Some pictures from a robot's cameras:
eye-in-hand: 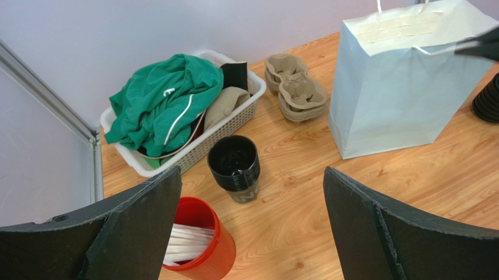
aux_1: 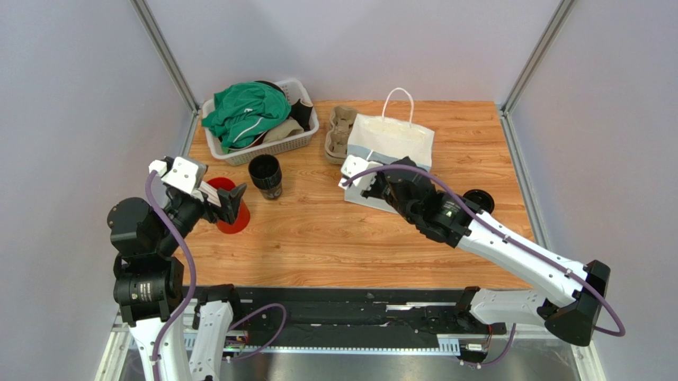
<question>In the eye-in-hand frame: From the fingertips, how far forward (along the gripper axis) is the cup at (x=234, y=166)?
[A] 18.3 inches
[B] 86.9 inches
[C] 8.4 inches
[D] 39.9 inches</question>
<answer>[C]</answer>
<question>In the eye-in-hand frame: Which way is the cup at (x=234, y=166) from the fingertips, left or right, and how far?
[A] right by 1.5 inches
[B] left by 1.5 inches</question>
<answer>[B]</answer>
